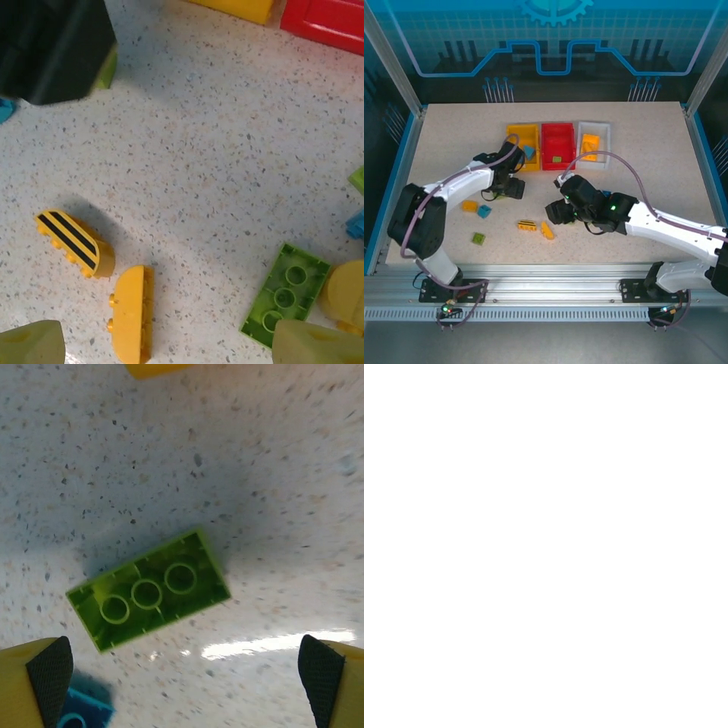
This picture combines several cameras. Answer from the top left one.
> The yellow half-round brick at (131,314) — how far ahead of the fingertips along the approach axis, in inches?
3.7 in
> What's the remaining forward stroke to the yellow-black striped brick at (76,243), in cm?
13.1 cm
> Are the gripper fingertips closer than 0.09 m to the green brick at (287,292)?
no
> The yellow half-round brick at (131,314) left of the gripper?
yes
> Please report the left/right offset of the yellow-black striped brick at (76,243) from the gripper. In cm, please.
left: 6.1 cm
